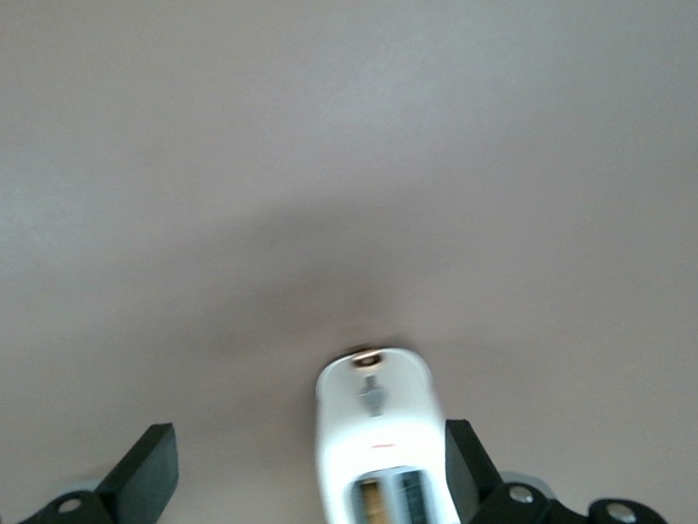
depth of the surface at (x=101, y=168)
513 millimeters

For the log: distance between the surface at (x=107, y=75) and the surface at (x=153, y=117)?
63 millimeters

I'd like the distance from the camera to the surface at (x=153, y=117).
499 millimeters

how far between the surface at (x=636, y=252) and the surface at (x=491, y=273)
171 millimeters

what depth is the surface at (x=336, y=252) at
538 millimeters

